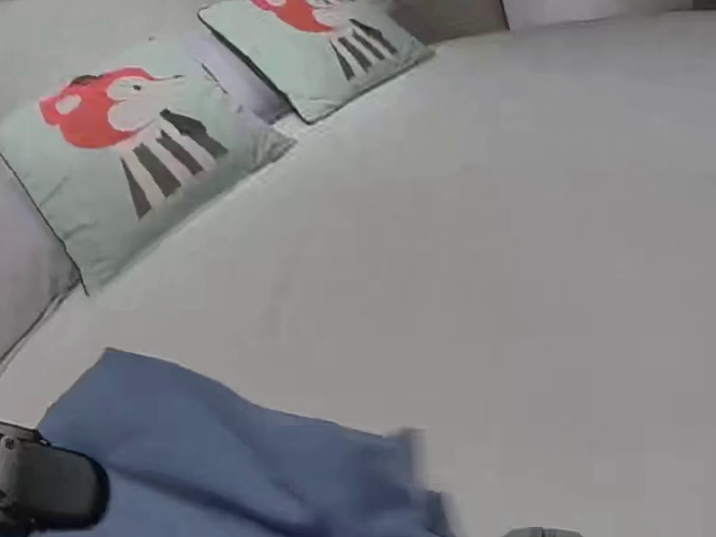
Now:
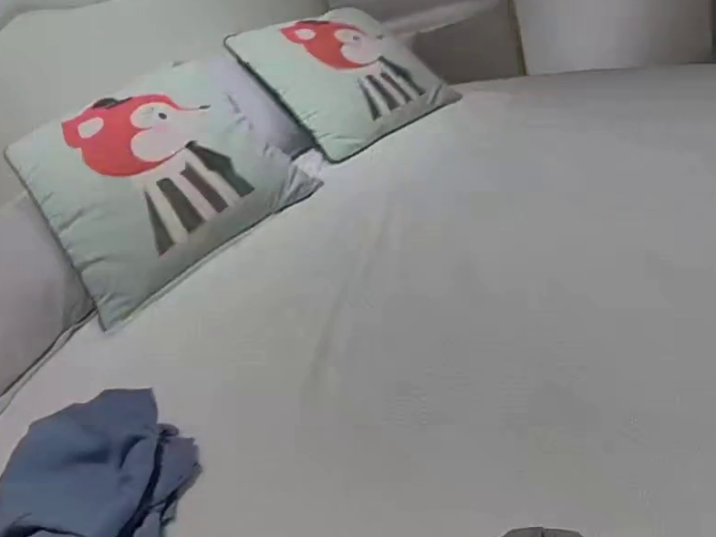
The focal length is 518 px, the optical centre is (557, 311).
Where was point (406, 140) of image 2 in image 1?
[380, 99]
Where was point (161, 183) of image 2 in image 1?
[138, 151]
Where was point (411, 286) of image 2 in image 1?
[373, 225]
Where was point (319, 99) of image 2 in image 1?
[292, 63]
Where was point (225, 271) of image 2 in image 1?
[203, 231]
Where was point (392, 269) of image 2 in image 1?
[356, 212]
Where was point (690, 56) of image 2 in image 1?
[669, 5]
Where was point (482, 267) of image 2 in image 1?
[440, 202]
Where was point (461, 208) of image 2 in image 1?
[426, 152]
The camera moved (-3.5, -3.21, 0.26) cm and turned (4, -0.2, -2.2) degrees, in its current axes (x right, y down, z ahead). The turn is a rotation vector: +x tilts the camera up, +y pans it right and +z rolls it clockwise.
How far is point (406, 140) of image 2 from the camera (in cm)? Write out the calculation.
In image 1: (380, 99)
Lens distortion: too large to triangulate
Depth: about 96.3 cm
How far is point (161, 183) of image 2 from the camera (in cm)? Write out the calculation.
In image 1: (138, 151)
Lens distortion: too large to triangulate
Depth: about 59.7 cm
